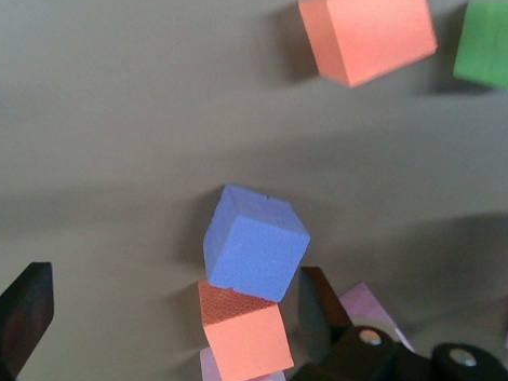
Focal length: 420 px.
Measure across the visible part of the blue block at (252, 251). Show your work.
Physical size ≈ 7.6 cm
Edge pixels: (240, 291), (270, 198)
Size in the image = √((270 − 240)² + (291 − 198)²) = 98 px
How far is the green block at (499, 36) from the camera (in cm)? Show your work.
Physical size ≈ 6.2 cm
Edge pixels: (499, 0), (499, 86)
Size in the image = 86 − 0 = 86 px
Depth = focal length × physical size / size in the image = 420 × 6.2 / 86 = 30.3 cm
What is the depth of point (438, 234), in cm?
38.1
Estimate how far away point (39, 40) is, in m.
0.30
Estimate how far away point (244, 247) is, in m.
0.30
